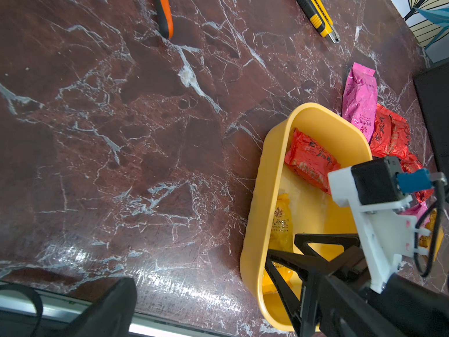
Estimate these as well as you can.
[request] From where this photo was taken, how far away is the pink sachet at x=360, y=89? Round it.
[reply] 34 cm
[request] What left-right shift would put the TCP in line with the yellow utility knife? Round it.
[reply] right by 16 cm
[request] Estimate the sideways and vertical offset of the pink sachet at x=360, y=89 from the gripper's line of sight. Round it.
[reply] right by 23 cm, then up by 6 cm
